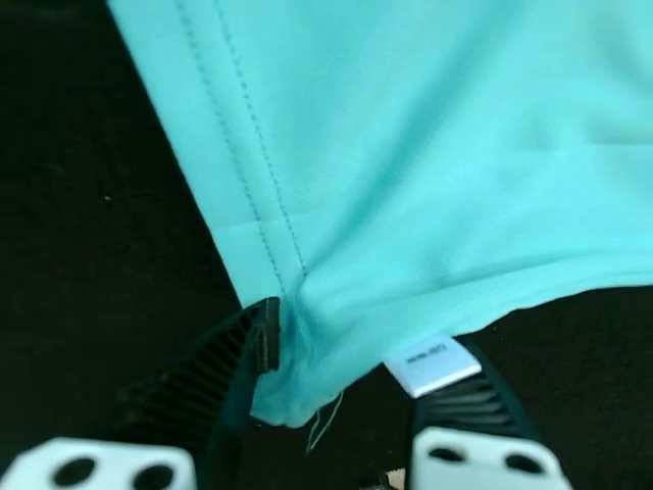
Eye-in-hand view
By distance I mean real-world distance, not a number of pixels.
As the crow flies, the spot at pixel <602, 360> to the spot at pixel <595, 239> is 59 mm.
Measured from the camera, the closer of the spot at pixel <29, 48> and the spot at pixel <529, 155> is the spot at pixel <29, 48>.
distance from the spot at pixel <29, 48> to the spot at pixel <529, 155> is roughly 123 mm
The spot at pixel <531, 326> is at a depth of 156 mm.
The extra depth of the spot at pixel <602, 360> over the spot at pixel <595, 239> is 33 mm.
